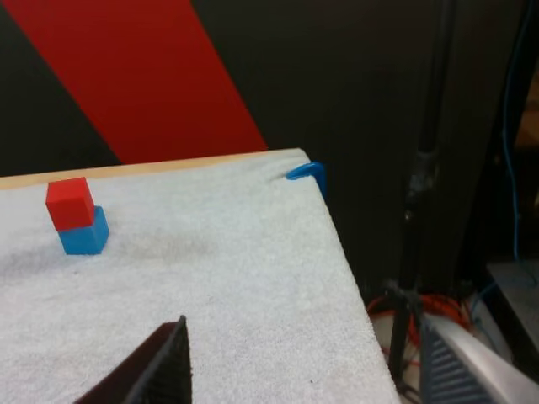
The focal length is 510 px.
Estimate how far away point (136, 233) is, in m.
0.625
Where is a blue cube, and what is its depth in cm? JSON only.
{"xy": [87, 240], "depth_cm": 57.9}
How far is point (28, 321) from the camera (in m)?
0.516
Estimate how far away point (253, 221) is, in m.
0.638
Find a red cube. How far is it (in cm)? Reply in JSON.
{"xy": [70, 204], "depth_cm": 55.1}
